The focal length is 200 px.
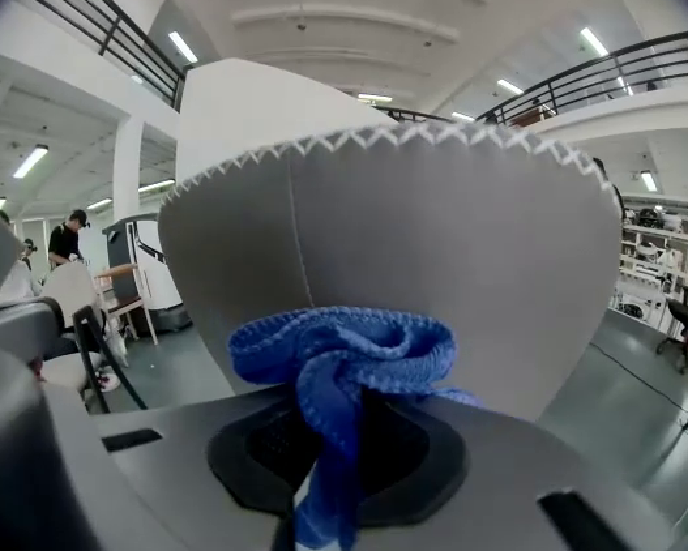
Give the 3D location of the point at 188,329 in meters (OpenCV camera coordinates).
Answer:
(-1.386, 0.469, 1.460)

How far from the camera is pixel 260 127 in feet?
6.91

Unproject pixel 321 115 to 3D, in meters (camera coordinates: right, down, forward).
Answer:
(-0.295, -2.092, 2.185)

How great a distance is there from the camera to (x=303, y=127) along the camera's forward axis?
218.5 cm

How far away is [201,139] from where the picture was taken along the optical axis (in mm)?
2032

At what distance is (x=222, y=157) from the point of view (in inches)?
83.19

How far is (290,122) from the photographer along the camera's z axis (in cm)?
214.9

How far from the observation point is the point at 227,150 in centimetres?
210.7

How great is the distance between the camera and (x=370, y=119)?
2.27 meters

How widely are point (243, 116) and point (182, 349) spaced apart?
2776 millimetres

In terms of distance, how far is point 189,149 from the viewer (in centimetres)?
204.1

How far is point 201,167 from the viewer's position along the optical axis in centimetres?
210.5

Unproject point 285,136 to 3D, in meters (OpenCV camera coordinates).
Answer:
(-0.745, -1.767, 2.175)
